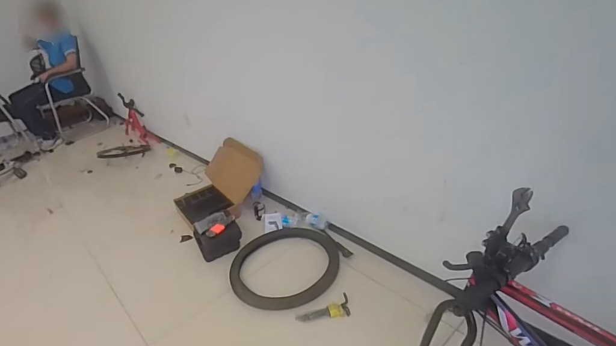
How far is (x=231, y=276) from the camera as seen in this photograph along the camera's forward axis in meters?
1.59

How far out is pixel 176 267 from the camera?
170.7 cm

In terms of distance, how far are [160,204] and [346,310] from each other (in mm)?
1414

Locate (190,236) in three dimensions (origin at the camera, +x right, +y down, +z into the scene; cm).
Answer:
(-61.3, 33.6, 191.6)

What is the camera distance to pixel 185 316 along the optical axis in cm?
143.9

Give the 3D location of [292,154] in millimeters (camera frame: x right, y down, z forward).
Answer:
(-86, -102, 1978)

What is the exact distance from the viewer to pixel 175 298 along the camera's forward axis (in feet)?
5.03

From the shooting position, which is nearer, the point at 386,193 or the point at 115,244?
the point at 386,193

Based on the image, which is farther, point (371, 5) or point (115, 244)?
point (115, 244)

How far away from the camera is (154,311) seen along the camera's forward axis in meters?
1.48

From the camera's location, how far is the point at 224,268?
1.64m

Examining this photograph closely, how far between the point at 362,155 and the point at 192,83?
55.96 inches

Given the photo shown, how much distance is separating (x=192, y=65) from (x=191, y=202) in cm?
94.7

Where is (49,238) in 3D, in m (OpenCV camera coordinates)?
(-1.583, 0.403, 2.237)

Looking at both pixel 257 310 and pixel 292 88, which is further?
pixel 292 88

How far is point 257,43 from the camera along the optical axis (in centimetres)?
198.2

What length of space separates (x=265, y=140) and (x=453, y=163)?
1185mm

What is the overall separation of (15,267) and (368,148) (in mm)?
2010

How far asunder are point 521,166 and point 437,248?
416 millimetres

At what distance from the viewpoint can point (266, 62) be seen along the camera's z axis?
198.7cm

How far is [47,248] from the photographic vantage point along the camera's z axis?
2169mm

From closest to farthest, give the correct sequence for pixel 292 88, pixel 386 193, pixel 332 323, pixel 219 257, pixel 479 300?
1. pixel 479 300
2. pixel 332 323
3. pixel 386 193
4. pixel 219 257
5. pixel 292 88

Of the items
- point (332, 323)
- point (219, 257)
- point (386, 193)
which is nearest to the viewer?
point (332, 323)
